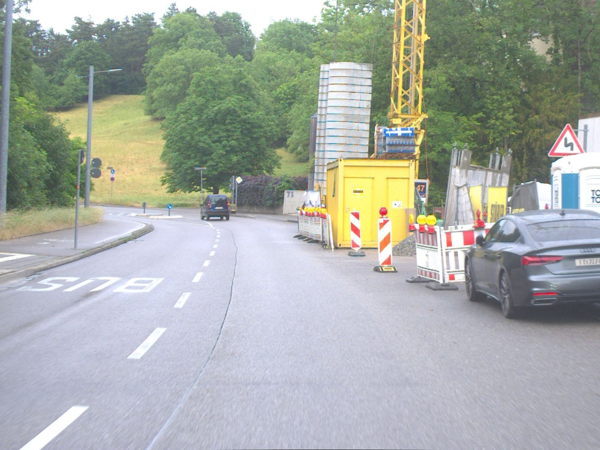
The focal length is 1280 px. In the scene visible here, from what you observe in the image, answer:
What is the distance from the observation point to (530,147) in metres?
55.8

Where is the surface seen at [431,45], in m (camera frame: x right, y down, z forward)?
(5.60, -7.62, 54.74)

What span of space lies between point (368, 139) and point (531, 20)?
1125 centimetres

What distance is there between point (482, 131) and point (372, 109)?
7.01m

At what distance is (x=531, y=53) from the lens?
5508cm

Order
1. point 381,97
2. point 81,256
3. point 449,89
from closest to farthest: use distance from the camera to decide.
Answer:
1. point 81,256
2. point 381,97
3. point 449,89

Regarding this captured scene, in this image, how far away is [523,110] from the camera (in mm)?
55321

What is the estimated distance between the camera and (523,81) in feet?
177

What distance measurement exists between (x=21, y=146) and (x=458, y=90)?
21254mm

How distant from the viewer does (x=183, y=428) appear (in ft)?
28.5

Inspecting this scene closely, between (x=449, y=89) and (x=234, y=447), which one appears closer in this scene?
(x=234, y=447)

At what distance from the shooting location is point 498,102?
54896 millimetres

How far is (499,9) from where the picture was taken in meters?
58.1

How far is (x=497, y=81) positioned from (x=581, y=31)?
4.98 metres

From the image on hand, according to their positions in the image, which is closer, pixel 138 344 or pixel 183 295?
pixel 138 344

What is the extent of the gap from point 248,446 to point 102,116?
68853mm

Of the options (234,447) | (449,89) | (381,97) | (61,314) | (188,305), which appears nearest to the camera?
(234,447)

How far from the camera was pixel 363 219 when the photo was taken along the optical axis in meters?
36.2

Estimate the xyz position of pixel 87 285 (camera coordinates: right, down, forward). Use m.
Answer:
(-3.68, 1.05, 22.33)

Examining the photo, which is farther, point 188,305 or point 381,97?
point 381,97

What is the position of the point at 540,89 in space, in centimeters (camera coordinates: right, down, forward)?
(1053, -588, 5607)

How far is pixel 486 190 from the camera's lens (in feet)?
123

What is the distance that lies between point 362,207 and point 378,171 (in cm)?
127
